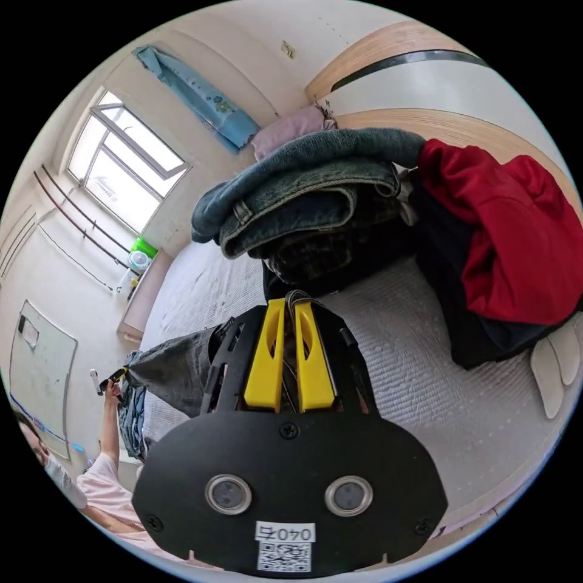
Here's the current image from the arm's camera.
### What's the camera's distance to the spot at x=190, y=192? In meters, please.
1.490 m

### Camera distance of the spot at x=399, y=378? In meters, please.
0.219 m

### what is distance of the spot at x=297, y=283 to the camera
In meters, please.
0.358 m

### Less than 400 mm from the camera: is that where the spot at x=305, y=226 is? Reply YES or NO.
YES

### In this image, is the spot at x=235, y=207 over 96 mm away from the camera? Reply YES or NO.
YES

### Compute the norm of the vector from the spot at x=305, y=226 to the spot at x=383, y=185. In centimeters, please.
10.9 cm

